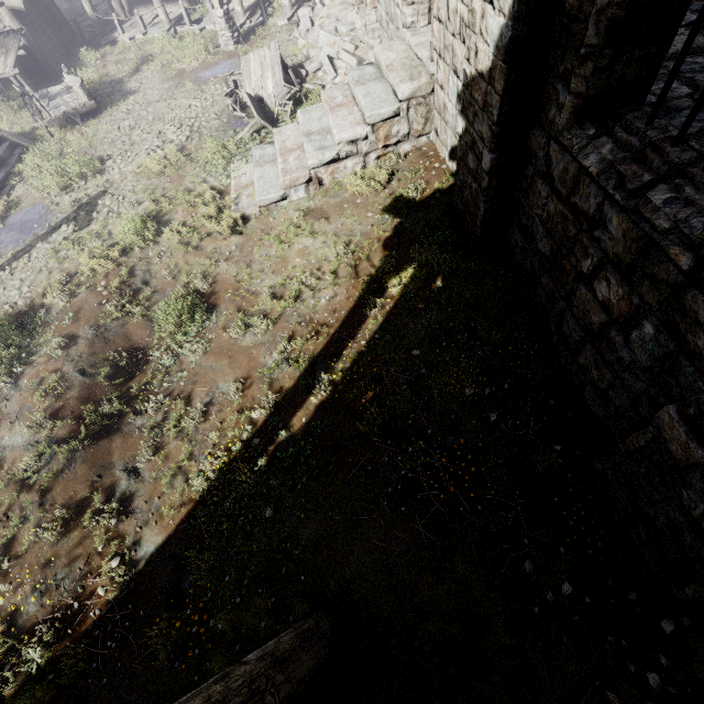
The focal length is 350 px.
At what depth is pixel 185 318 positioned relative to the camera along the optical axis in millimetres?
7793

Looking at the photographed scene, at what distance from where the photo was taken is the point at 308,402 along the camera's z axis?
5.92 metres

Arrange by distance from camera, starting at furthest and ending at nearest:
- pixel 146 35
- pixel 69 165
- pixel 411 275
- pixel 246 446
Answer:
1. pixel 146 35
2. pixel 69 165
3. pixel 411 275
4. pixel 246 446

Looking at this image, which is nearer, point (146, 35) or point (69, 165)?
point (69, 165)

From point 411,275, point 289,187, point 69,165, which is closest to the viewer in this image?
point 411,275

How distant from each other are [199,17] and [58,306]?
18.0 meters

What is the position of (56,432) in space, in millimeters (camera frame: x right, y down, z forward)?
(-5303, 1452, 6320)

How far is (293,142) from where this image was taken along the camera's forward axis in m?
8.95

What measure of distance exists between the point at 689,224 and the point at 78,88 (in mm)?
18843

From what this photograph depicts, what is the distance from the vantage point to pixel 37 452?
615 cm

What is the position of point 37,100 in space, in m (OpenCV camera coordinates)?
(-11.97, -9.58, 13.41)

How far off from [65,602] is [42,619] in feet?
0.89

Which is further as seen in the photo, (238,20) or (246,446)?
(238,20)

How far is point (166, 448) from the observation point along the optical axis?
244 inches

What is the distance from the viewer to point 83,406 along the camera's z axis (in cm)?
662

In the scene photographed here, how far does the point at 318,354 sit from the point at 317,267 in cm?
211

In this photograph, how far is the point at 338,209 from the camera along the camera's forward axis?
26.3 ft

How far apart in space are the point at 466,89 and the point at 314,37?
39.2ft

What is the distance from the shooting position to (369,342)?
243 inches

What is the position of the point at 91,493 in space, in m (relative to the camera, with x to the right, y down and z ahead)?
(-4.28, 2.33, 5.80)

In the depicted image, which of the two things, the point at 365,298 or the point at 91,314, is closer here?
the point at 365,298

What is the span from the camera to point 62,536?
5410 mm

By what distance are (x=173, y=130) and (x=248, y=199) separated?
5560 mm
